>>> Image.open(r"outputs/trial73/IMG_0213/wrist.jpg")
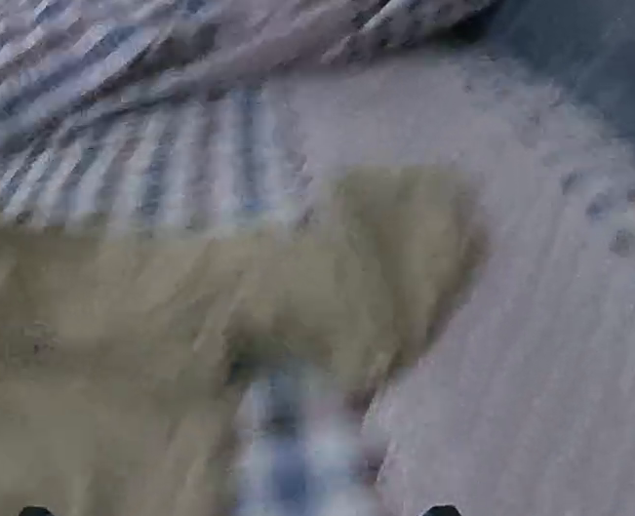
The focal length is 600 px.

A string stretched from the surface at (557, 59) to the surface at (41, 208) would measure 0.639 metres.
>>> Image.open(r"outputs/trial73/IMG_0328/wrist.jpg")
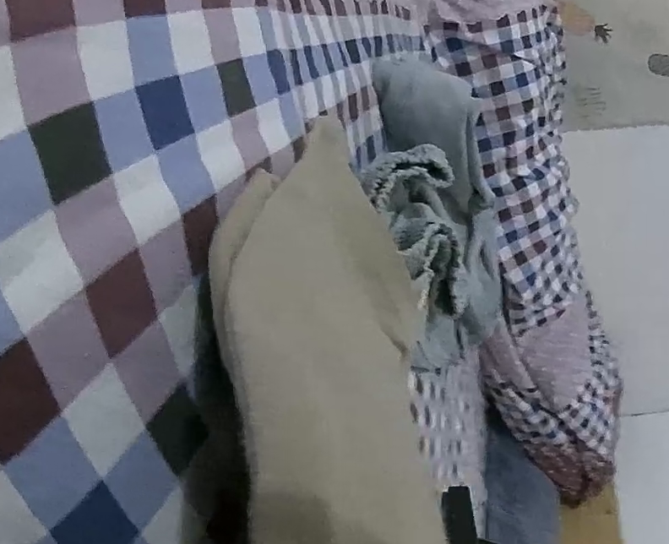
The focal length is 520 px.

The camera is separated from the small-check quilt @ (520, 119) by 0.836 metres.
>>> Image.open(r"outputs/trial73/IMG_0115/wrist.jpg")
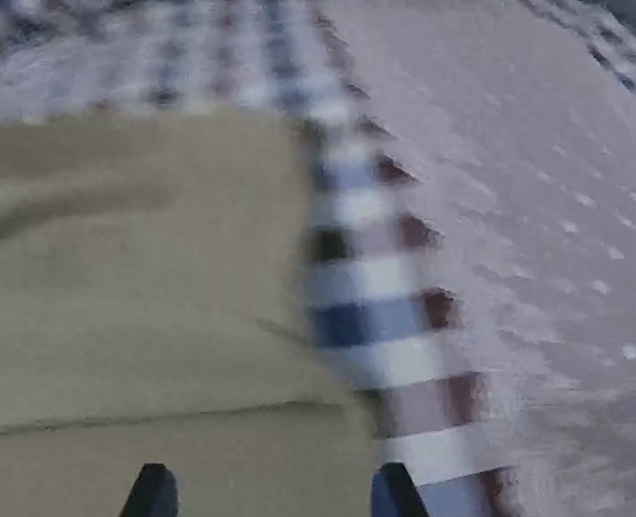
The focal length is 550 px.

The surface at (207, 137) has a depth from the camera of 0.304 metres.
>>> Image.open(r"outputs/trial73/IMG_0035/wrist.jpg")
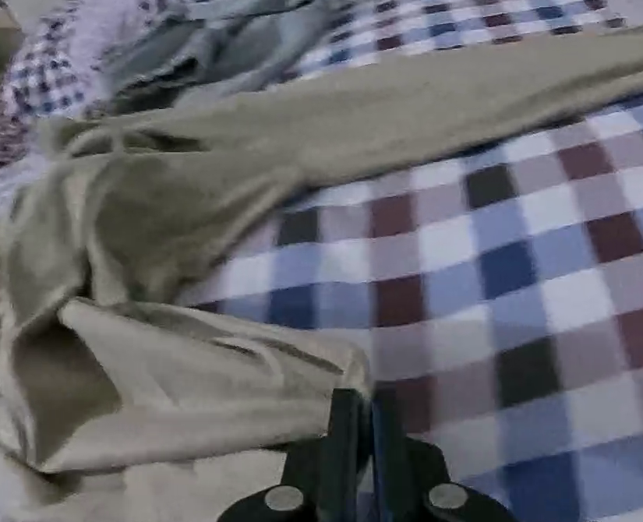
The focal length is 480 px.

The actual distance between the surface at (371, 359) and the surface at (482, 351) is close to 0.046 metres.
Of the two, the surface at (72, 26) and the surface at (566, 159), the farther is the surface at (72, 26).
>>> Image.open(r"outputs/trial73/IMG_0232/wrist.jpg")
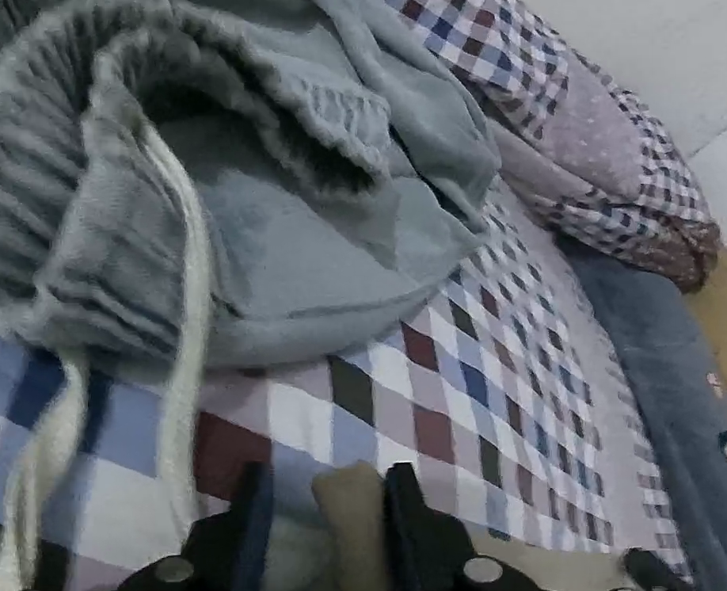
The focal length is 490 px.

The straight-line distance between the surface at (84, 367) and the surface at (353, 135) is 0.120 metres.
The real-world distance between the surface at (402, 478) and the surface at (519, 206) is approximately 0.729 metres.
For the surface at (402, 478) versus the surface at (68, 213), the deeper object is the surface at (402, 478).
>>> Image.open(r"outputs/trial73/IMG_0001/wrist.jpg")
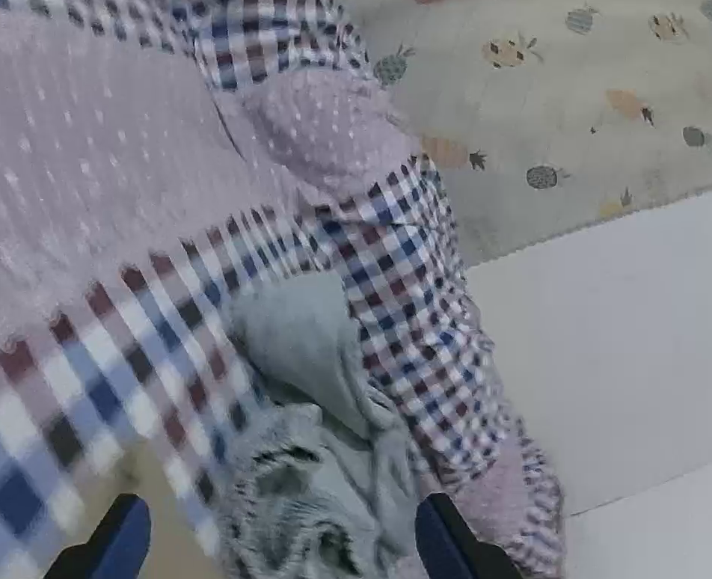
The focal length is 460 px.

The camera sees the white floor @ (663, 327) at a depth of 1.267 metres.
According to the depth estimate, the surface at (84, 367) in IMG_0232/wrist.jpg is 0.103 metres from the camera.
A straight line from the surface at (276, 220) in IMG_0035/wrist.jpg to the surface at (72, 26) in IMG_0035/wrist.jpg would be 0.985 metres long.
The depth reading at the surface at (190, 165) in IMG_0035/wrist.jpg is 0.265 metres.
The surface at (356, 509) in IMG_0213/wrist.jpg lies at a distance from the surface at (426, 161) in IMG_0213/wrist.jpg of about 0.363 metres.
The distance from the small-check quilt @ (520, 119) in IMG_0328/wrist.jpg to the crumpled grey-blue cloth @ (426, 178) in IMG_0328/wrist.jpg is 0.508 metres.
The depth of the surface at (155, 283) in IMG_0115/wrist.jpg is 0.234 metres.
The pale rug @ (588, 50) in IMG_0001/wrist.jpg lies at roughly 1.049 metres from the camera.
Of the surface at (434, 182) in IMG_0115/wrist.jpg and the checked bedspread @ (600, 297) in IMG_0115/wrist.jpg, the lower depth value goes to the checked bedspread @ (600, 297) in IMG_0115/wrist.jpg.
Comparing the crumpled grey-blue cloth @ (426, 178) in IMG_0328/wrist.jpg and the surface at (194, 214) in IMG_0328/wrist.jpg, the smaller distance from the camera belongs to the surface at (194, 214) in IMG_0328/wrist.jpg.
